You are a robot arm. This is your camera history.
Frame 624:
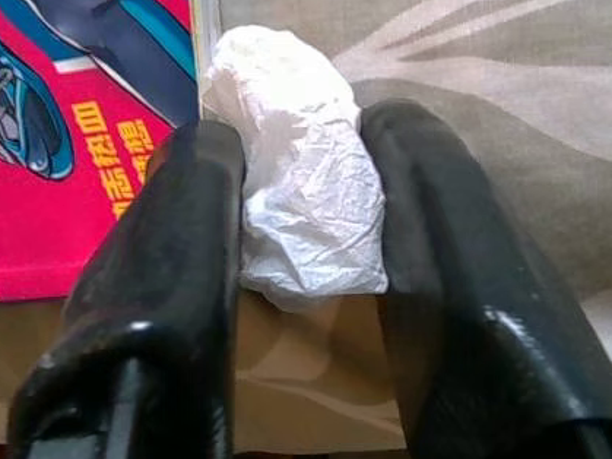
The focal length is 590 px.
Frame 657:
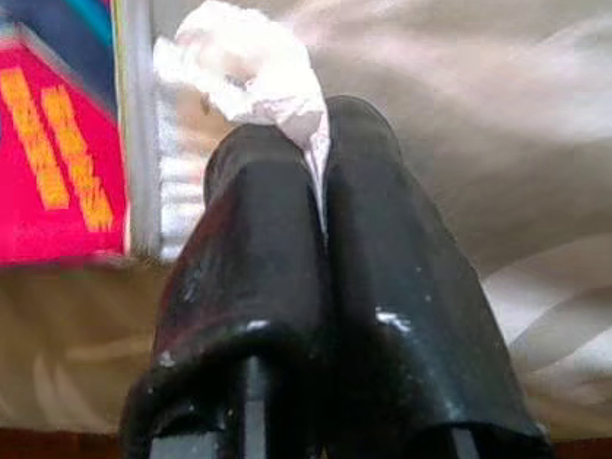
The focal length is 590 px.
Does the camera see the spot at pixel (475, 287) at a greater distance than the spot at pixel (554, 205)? no
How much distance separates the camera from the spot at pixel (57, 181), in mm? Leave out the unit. 118
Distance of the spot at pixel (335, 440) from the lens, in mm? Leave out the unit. 72
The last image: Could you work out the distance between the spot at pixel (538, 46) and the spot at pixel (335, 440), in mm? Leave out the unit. 75
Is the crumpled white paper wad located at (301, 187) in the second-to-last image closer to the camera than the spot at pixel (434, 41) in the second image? yes
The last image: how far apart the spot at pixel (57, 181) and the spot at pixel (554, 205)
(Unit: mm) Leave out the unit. 96
